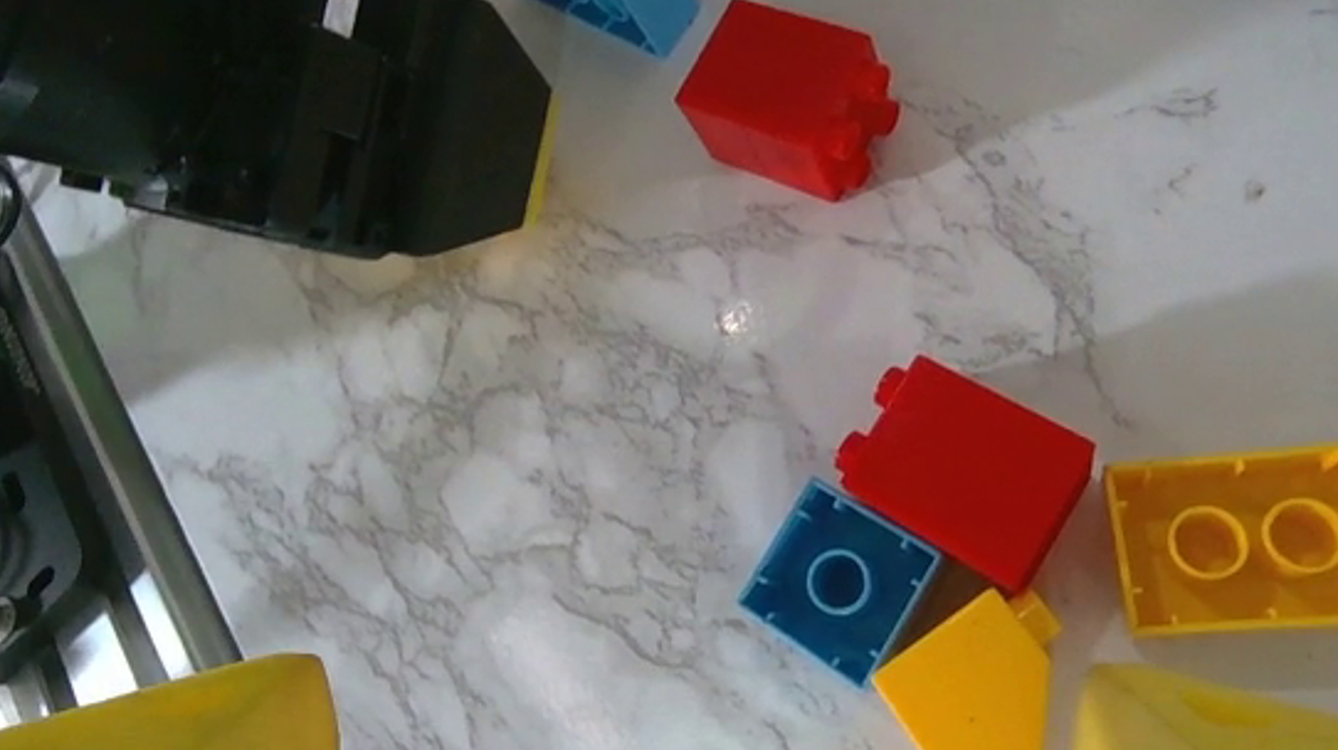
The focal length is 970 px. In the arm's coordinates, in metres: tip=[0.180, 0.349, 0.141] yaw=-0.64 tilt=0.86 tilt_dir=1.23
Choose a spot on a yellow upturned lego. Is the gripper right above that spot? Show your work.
Yellow upturned lego: pixel (1267, 531)
Going straight down, the gripper lands at: (880, 718)
Error right in the image ≈ 0.072 m
Error up in the image ≈ 0.031 m
Image right, in the arm's axes = (cos(yaw), sin(yaw)) = (cos(-0.64), sin(-0.64)) = (0.802, -0.597)
Image up, in the arm's axes = (-sin(yaw), cos(yaw)) = (0.597, 0.802)
Move = error right × image right + error up × image up = 0.072 × (0.802, -0.597) + 0.031 × (0.597, 0.802) = (0.076, -0.018) m
New position = tip + move = (0.180, 0.349) + (0.076, -0.018) = (0.256, 0.331) m
Length of the move = √(0.076² + (-0.018)²) = 0.078 m
Lined up (within 0.02 m)? 0.078 ≥ 0.02, so no
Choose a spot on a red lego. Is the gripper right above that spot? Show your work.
Red lego: pixel (786, 102)
Going straight down, the gripper lands at: (880, 718)
Error right in the image ≈ -0.012 m
Error up in the image ≈ 0.133 m
Image right, in the arm's axes = (cos(yaw), sin(yaw)) = (cos(-0.64), sin(-0.64)) = (0.802, -0.597)
Image up, in the arm's axes = (-sin(yaw), cos(yaw)) = (0.597, 0.802)
Move = error right × image right + error up × image up = -0.012 × (0.802, -0.597) + 0.133 × (0.597, 0.802) = (0.070, 0.114) m
New position = tip + move = (0.180, 0.349) + (0.070, 0.114) = (0.250, 0.463) m
Length of the move = √(0.070² + 0.114²) = 0.134 m
Lined up (within 0.02 m)? 0.134 ≥ 0.02, so no
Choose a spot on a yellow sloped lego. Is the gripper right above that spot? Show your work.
Yellow sloped lego: pixel (973, 706)
Going straight down, the gripper lands at: (880, 718)
Error right in the image ≈ 0.017 m
Error up in the image ≈ 0.002 m
Image right, in the arm's axes = (cos(yaw), sin(yaw)) = (cos(-0.64), sin(-0.64)) = (0.802, -0.597)
Image up, in the arm's axes = (-sin(yaw), cos(yaw)) = (0.597, 0.802)
Move = error right × image right + error up × image up = 0.017 × (0.802, -0.597) + 0.002 × (0.597, 0.802) = (0.015, -0.009) m
New position = tip + move = (0.180, 0.349) + (0.015, -0.009) = (0.195, 0.340) m
Length of the move = √(0.015² + (-0.009)²) = 0.017 m
Lined up (within 0.02 m)? 0.017 < 0.02, so yes
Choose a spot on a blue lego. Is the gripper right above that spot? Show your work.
Blue lego: pixel (840, 581)
Going straight down, the gripper lands at: (880, 718)
Error right in the image ≈ -0.008 m
Error up in the image ≈ 0.026 m
Image right, in the arm's axes = (cos(yaw), sin(yaw)) = (cos(-0.64), sin(-0.64)) = (0.802, -0.597)
Image up, in the arm's axes = (-sin(yaw), cos(yaw)) = (0.597, 0.802)
Move = error right × image right + error up × image up = -0.008 × (0.802, -0.597) + 0.026 × (0.597, 0.802) = (0.009, 0.026) m
New position = tip + move = (0.180, 0.349) + (0.009, 0.026) = (0.189, 0.375) m
Length of the move = √(0.009² + 0.026²) = 0.028 m
Lined up (within 0.02 m)? 0.028 ≥ 0.02, so no
